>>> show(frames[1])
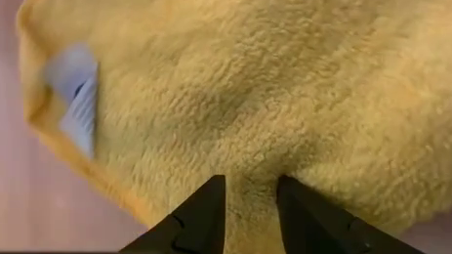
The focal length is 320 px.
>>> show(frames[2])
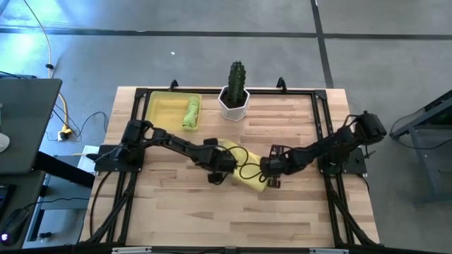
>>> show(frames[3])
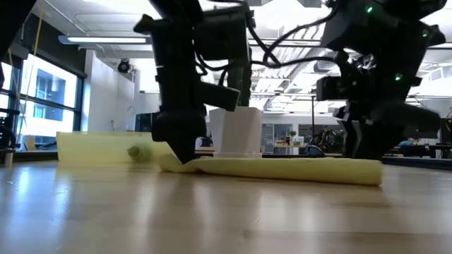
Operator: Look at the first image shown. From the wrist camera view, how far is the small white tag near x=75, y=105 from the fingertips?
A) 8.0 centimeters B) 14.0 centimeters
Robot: A) 8.0 centimeters
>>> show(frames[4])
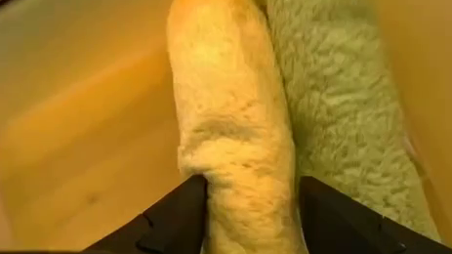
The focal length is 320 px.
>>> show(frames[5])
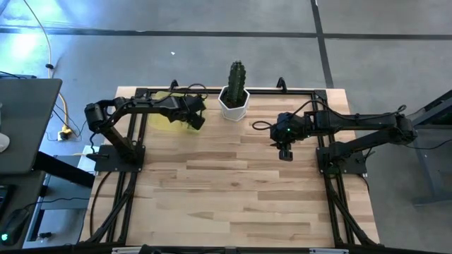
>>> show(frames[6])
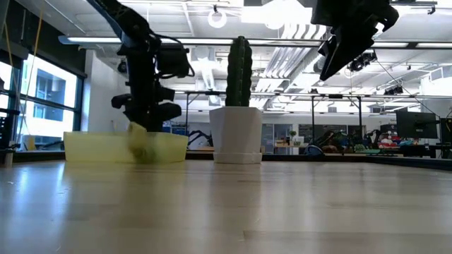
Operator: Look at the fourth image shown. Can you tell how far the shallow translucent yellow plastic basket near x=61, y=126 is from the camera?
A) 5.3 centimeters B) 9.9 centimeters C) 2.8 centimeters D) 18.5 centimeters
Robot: D) 18.5 centimeters
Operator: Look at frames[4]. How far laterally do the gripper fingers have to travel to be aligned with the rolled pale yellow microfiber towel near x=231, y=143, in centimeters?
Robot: 0.9 centimeters to the left
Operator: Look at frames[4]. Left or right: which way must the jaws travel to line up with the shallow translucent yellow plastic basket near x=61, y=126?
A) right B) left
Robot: B) left
